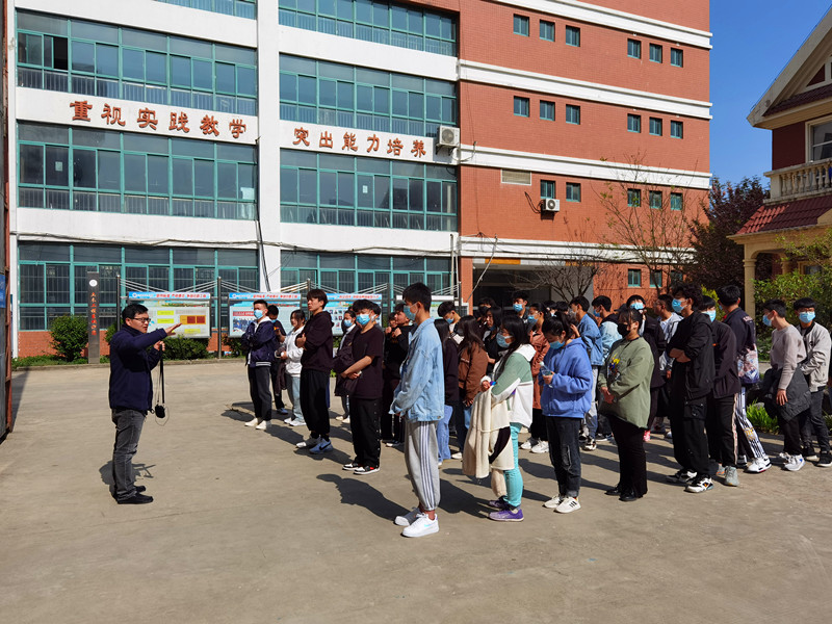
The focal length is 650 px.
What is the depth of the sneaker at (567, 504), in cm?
521.0
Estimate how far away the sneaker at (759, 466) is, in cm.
643.5
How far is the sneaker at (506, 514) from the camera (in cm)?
483.0
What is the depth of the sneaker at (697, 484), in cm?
575.3
